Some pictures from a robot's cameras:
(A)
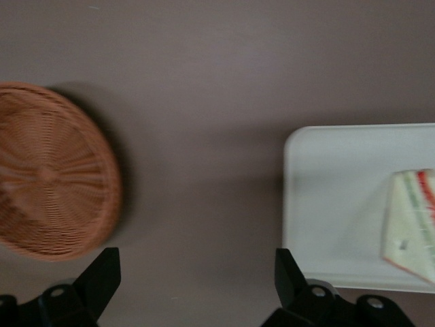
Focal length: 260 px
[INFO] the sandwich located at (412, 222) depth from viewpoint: 15.4 inches
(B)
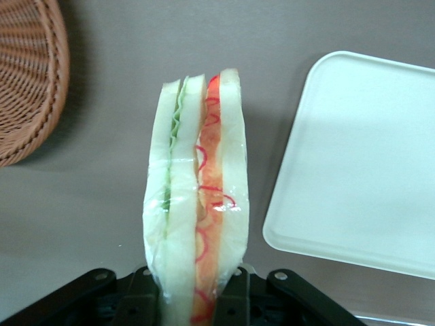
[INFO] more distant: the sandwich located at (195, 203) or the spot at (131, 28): the spot at (131, 28)
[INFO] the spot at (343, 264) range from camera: 15.5 inches
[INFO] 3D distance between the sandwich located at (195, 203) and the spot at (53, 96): 9.4 inches
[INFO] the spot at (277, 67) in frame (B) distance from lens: 11.8 inches
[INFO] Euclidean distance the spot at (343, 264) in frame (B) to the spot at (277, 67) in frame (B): 11.9 inches
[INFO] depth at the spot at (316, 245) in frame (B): 15.0 inches
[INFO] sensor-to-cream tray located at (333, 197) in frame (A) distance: 15.7 inches
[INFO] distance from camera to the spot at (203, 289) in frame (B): 4.0 inches
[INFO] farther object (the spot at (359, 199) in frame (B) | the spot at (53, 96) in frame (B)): the spot at (359, 199) in frame (B)
